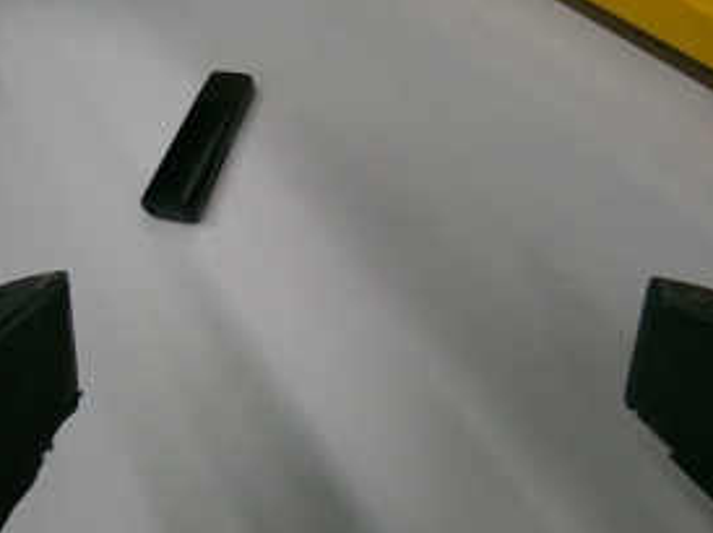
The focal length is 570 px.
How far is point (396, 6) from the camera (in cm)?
22.4
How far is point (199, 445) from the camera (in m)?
0.137
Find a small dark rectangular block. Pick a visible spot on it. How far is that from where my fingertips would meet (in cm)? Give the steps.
Where the fingertips would meet: pixel (337, 279), depth ≈ 11.2 cm
Small dark rectangular block: pixel (178, 193), depth ≈ 17.0 cm
Forward = object depth − fingertip depth = 17.0 − 11.2 = 5.8 cm
Right of the fingertips ≈ -4.3 cm
Down from the fingertips ≈ -2.2 cm
Straight-line distance = √(forward² + right² + down²) = √(5.8² + (-4.3)² + (-2.2)²) = 7.5 cm
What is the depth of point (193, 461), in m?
0.135
